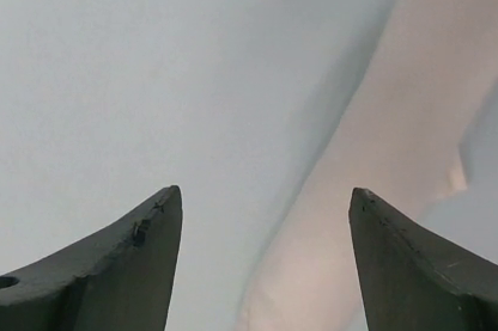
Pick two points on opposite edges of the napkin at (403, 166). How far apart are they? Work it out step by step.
Physical size ≈ 7.2 cm
Edge pixels: (336, 131), (455, 193)
Size in pixels = sqrt((455 - 336)^2 + (193 - 131)^2) = 134 px
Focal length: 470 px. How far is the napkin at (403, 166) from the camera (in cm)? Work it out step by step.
Distance = focal length * physical size / size in pixels = 470 * 7.2 / 134 = 25.3 cm
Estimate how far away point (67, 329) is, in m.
0.068
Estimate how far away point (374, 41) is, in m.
0.252
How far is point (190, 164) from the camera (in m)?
0.287
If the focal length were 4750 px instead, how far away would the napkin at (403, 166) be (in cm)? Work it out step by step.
Distance = focal length * physical size / size in pixels = 4750 * 7.2 / 134 = 255.2 cm
